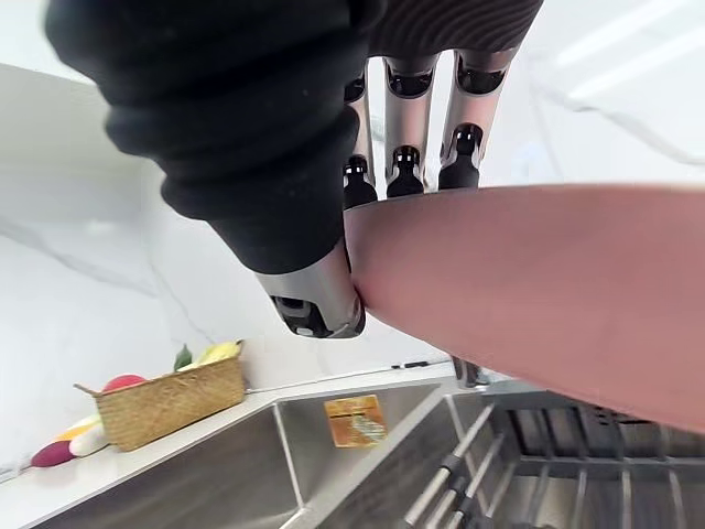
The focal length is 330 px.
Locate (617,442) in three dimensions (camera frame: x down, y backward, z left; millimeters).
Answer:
(139, -282, -230)

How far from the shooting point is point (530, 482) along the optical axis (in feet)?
1.005

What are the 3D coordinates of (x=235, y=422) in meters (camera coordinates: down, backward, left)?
(0.236, -0.546, 0.180)

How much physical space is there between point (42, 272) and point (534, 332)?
1137 millimetres

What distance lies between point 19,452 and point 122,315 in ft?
1.214

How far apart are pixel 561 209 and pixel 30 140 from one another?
3.895 feet

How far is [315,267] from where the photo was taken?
0.252ft

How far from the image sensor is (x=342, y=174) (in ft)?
0.219

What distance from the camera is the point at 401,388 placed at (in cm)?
45.8

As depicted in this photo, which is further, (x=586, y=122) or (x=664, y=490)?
(x=586, y=122)

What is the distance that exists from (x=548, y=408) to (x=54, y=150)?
47.63 inches

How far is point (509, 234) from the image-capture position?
59mm

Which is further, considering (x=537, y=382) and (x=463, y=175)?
(x=463, y=175)

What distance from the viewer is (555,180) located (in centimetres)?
42.4

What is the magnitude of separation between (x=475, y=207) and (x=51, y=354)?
3.574 ft

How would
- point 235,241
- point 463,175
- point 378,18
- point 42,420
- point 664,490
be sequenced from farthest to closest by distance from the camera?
point 42,420
point 664,490
point 463,175
point 235,241
point 378,18

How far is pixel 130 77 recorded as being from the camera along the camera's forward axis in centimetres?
4.3

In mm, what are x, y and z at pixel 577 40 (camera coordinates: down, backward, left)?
(-287, -399, -280)

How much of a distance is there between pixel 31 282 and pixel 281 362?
68.3 centimetres

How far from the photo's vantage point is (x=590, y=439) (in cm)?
29.4

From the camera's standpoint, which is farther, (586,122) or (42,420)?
(42,420)

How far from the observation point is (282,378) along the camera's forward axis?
72.5 centimetres

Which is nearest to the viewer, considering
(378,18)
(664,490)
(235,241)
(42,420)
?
(378,18)
